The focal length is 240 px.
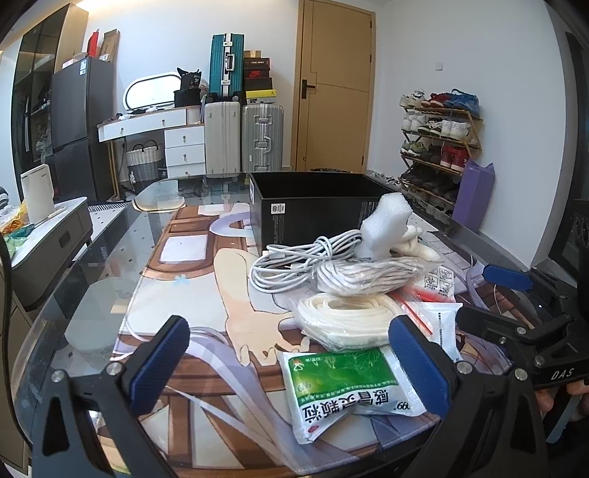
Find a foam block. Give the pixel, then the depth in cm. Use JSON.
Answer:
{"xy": [386, 227], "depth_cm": 18.3}

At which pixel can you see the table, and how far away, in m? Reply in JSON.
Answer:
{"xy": [98, 269], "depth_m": 0.203}

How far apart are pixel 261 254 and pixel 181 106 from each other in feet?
6.299

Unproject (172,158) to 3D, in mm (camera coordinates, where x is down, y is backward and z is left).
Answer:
(-672, -1689, 1001)

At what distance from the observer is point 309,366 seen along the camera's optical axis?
13.0cm

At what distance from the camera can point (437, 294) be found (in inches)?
7.09

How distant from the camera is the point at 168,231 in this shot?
29.2cm

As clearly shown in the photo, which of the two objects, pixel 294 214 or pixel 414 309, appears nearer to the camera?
pixel 414 309

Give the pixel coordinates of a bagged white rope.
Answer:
[365, 273]

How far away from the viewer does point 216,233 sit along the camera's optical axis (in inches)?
11.71

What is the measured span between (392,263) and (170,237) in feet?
0.856

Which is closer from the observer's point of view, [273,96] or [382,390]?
[382,390]

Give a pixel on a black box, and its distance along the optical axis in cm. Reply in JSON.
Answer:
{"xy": [315, 211], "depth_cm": 21.9}

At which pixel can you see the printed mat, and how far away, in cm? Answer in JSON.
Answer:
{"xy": [199, 300], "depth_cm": 18.5}

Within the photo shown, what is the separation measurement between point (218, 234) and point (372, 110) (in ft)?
8.747

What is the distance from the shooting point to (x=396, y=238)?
0.201 meters

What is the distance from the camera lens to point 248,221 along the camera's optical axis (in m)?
0.334

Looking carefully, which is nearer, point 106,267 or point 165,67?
point 106,267

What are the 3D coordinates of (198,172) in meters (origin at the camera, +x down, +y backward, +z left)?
(-0.561, -1.810, 0.795)

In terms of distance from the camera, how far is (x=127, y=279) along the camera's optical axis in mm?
197

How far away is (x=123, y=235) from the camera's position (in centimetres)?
28.2

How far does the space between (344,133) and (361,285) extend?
8.468 feet

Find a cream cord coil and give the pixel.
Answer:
[346,320]
